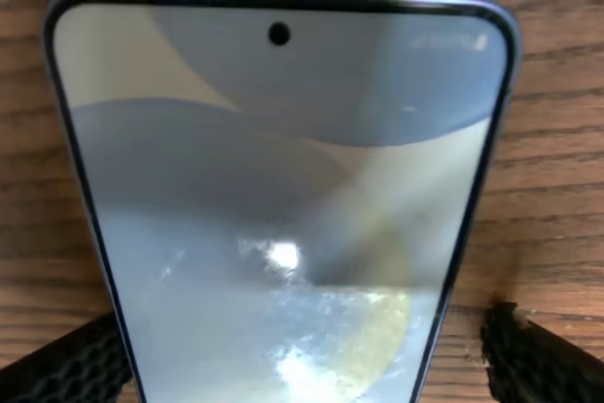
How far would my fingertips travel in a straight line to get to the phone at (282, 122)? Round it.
Around 2 in, I'd say.
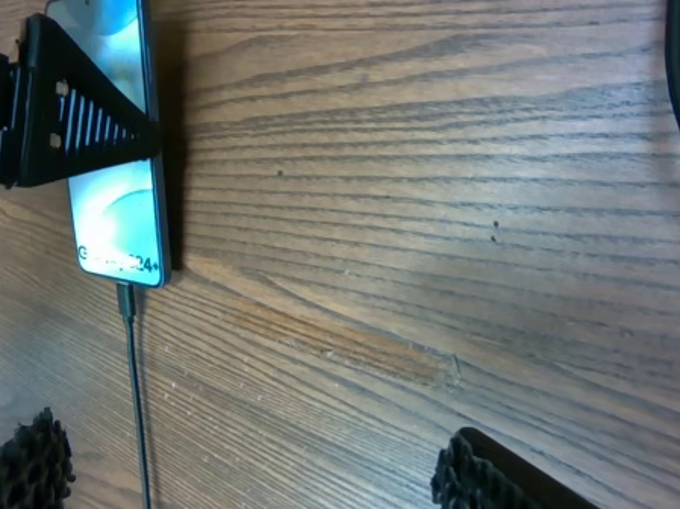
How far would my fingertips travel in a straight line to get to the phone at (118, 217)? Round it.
Around 8 in, I'd say.
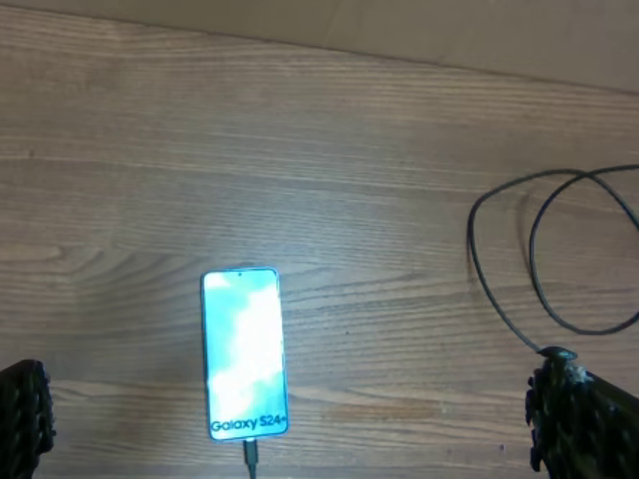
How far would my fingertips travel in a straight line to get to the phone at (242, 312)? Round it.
Around 15 in, I'd say.
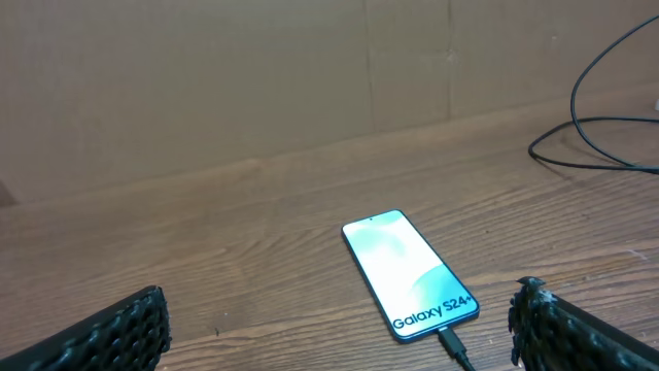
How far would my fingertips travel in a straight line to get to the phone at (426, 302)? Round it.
Around 8 in, I'd say.
